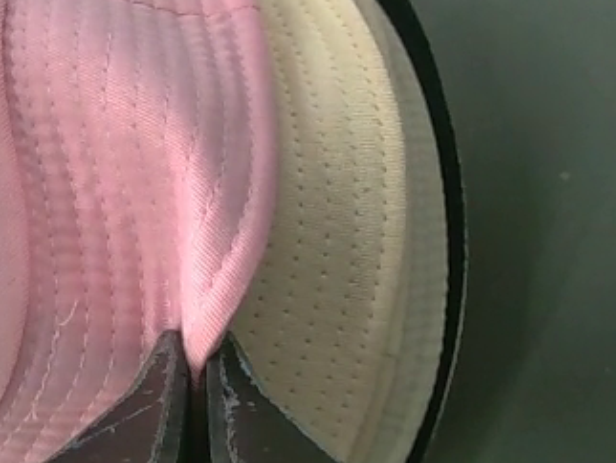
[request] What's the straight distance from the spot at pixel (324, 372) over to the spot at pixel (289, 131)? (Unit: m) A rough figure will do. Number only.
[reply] 0.05
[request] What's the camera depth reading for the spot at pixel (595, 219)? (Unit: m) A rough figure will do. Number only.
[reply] 0.23
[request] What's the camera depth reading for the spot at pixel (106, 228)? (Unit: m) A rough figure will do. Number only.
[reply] 0.16
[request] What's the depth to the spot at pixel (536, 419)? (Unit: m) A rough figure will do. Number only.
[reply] 0.23
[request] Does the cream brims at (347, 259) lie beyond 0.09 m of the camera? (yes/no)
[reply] Yes.
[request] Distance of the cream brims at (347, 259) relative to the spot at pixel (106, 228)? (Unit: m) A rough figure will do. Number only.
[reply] 0.05
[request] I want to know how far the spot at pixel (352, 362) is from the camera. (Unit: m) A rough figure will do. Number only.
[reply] 0.15
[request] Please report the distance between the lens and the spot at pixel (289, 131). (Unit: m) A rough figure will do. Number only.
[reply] 0.16
